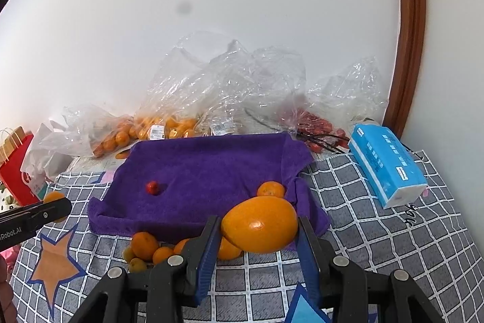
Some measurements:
Prompt: Nearer to camera: the purple towel located at (202, 175), or the blue tissue pack located at (397, 181)?
Response: blue tissue pack

Prompt: Tell me the width of the oval orange fruit located at (262, 224) in the real world. Measure in inches. Digits only.
Response: 1.6

Prompt: Work out how far the oval orange fruit located at (262, 224) is from the blue tissue pack located at (397, 181). Measure in inches. Digits only.
Response: 10.3

Prompt: Which one is farther, camera-wise: the grey checked cloth located at (424, 238) or the red fruit located at (151, 188)?
Response: red fruit

